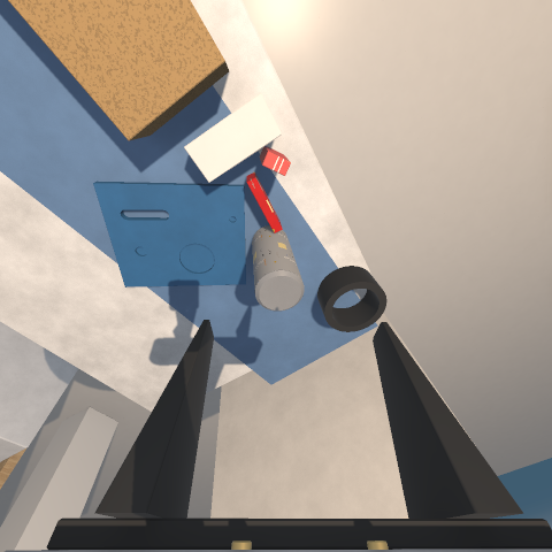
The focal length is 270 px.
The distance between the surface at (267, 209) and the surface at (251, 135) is 86 mm.
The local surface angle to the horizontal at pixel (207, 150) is 0 degrees.
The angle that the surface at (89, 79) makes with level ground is 0 degrees.
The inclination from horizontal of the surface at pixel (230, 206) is 0 degrees.
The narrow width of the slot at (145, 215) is 14 mm.
